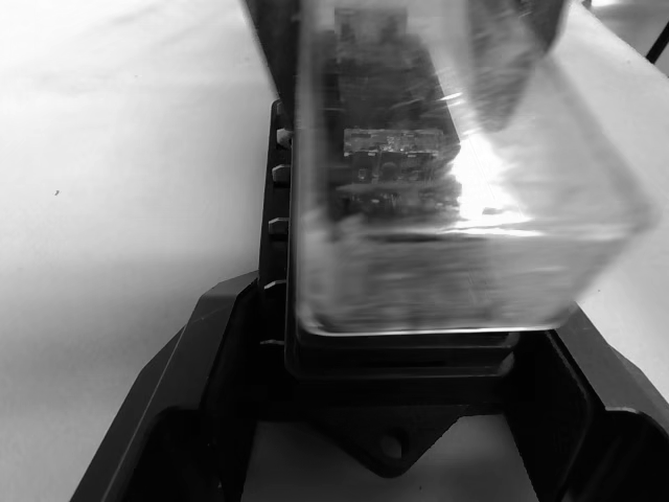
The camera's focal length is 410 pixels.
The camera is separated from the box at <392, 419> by 0.07 metres.
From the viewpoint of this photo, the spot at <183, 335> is 0.06 metres away.
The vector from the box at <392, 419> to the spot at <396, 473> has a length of 0.01 metres.
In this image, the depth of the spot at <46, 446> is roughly 0.07 metres.
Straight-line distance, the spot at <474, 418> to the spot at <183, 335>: 0.06 metres.
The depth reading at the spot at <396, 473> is 0.07 metres.
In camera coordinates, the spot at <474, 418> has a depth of 0.08 metres.
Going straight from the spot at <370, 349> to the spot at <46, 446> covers 0.06 metres.
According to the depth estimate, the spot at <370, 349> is 0.06 metres from the camera.
